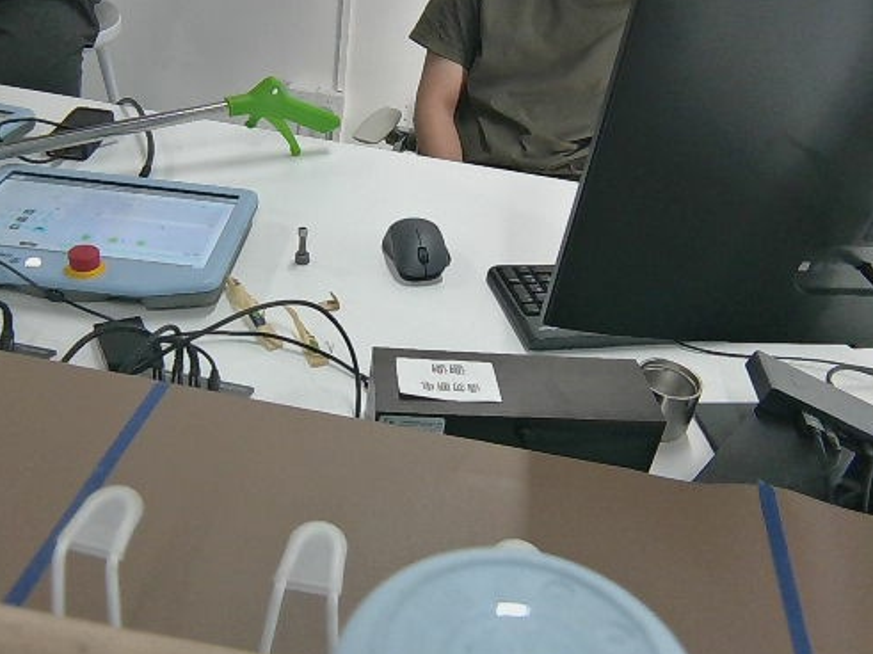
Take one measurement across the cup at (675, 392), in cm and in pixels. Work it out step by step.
True size ≈ 6.2 cm
Opposite edges: (666, 360), (686, 426)
Size in pixels = √((686 − 666)² + (426 − 360)²) = 69 px
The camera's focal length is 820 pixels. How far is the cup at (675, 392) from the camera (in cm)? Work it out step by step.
Distance = focal length × true size ÷ size in pixels = 820 × 6.2 ÷ 69 = 73.7 cm
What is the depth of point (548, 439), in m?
0.634
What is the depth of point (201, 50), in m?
2.425
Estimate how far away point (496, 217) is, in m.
1.046
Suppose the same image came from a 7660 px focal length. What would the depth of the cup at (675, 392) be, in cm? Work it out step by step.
Distance = focal length × true size ÷ size in pixels = 7660 × 6.2 ÷ 69 = 688.3 cm
